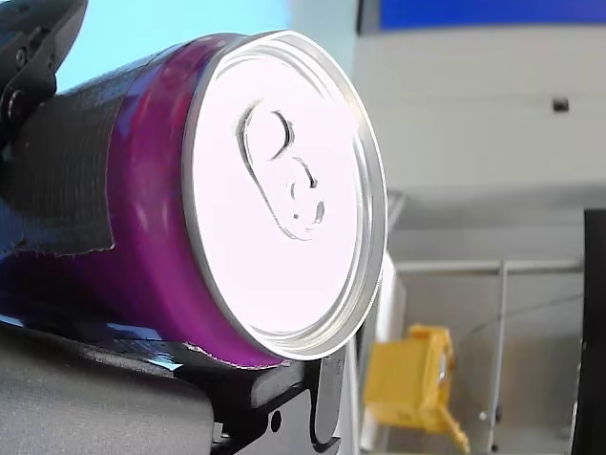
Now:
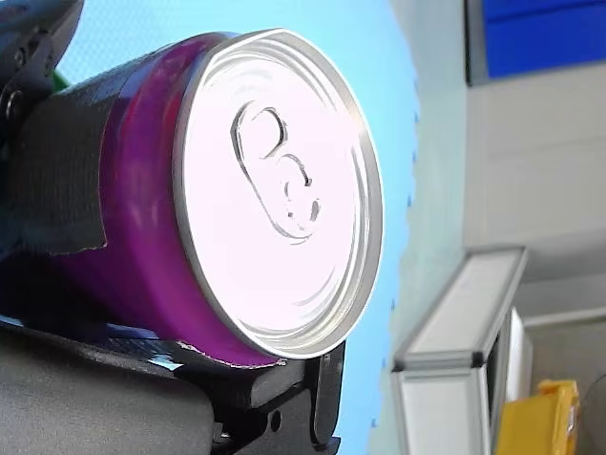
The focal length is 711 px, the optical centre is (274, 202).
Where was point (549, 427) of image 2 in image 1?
[420, 372]
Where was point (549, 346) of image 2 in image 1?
[422, 292]
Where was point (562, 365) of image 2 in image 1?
[435, 313]
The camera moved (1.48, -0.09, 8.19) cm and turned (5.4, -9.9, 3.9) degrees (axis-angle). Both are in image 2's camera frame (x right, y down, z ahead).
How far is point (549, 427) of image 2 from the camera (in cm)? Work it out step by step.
Match in image 1: (420, 372)
Lens distortion: too large to triangulate
Depth by eye ≈ 137.1 cm
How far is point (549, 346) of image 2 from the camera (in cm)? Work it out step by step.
Match in image 1: (422, 292)
Lens distortion: too large to triangulate
Depth by eye ≈ 176.2 cm
